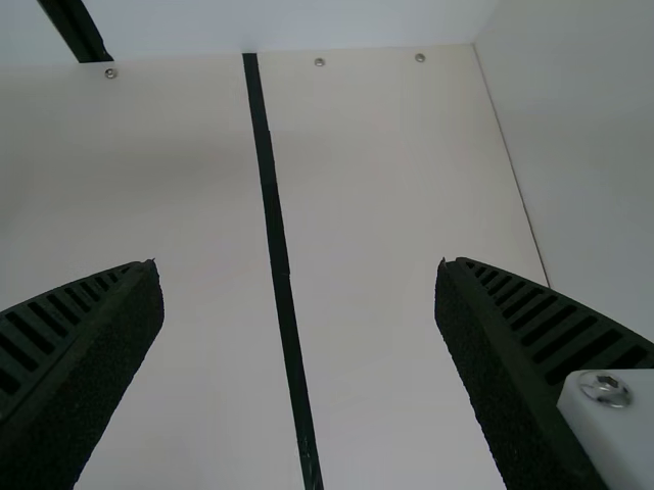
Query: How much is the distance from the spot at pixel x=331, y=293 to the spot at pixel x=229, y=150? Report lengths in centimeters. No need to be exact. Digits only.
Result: 21
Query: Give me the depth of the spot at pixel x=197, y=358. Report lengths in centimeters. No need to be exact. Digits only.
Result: 40
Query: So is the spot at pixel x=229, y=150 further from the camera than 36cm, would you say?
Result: yep
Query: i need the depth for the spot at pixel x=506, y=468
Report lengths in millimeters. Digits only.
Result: 73
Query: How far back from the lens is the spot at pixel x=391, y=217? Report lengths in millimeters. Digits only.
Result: 475
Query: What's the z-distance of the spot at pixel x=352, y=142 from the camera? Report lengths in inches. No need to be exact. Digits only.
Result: 20
